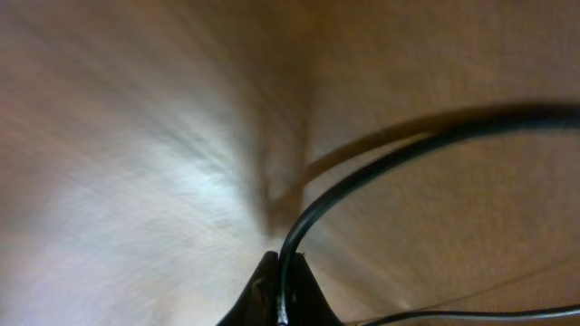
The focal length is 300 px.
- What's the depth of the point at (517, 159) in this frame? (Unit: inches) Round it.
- 3 inches
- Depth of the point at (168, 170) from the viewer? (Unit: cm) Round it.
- 7 centimetres
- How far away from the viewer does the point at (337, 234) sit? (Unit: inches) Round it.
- 4 inches
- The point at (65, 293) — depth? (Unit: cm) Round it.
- 11 centimetres
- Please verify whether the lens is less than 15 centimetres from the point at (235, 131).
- yes
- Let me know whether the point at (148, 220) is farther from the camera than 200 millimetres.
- no
